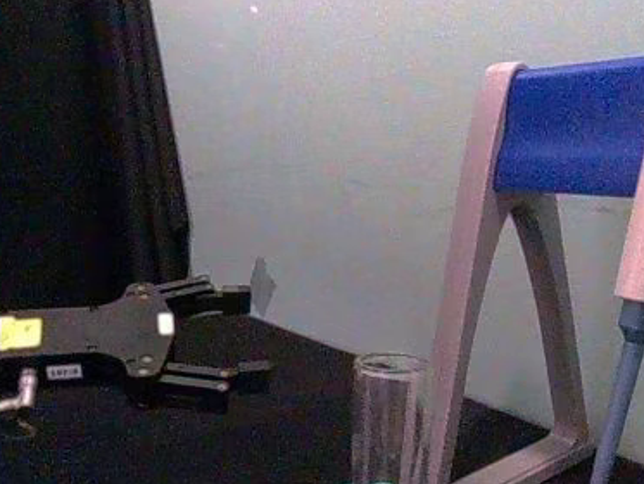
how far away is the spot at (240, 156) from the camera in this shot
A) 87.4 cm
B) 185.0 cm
A
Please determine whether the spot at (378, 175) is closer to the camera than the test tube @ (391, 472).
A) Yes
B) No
B
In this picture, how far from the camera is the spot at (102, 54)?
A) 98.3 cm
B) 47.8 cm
A
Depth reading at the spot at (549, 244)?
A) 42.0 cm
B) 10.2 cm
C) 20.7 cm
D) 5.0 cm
A
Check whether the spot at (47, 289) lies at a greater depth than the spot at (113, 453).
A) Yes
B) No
A
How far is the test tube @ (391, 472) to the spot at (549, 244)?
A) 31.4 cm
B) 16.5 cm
A
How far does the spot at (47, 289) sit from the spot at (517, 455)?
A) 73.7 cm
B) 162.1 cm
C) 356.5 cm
A
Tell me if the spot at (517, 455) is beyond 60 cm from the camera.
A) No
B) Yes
A
